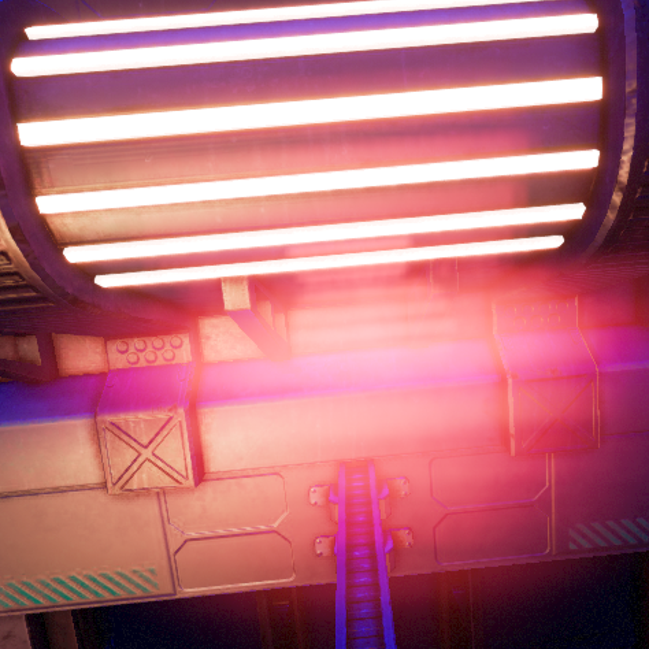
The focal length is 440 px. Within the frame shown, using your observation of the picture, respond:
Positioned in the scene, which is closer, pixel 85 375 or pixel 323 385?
pixel 323 385

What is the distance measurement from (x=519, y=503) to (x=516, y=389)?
2.13 feet

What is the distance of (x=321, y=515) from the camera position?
225cm

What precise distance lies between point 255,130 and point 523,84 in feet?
2.16

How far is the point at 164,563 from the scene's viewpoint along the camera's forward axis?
2.35 meters

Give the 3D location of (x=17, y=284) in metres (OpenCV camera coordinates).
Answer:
(-0.78, -0.11, 1.18)

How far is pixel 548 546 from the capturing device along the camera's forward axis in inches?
88.2

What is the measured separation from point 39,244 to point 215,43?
66cm

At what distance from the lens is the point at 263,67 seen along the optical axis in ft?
3.34

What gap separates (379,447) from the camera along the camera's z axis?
2.14 metres

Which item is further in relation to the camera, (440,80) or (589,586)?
(589,586)

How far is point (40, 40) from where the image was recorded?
109cm

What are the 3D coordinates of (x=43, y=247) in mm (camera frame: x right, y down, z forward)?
(-705, -203, 1156)

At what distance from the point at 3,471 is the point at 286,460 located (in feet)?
4.32

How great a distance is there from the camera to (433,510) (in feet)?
7.28

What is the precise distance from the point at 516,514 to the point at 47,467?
2.26 m

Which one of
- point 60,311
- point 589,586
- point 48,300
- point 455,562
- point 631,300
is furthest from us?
point 589,586

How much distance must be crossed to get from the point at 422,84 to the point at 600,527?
2.31m

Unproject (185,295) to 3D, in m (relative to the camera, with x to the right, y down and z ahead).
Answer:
(-0.52, -0.12, 1.71)

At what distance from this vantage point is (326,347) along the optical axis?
7.24ft

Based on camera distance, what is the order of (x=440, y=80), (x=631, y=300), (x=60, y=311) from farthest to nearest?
(x=631, y=300) > (x=60, y=311) > (x=440, y=80)

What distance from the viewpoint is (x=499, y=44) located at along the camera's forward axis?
3.20 ft

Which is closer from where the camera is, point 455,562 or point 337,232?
point 337,232
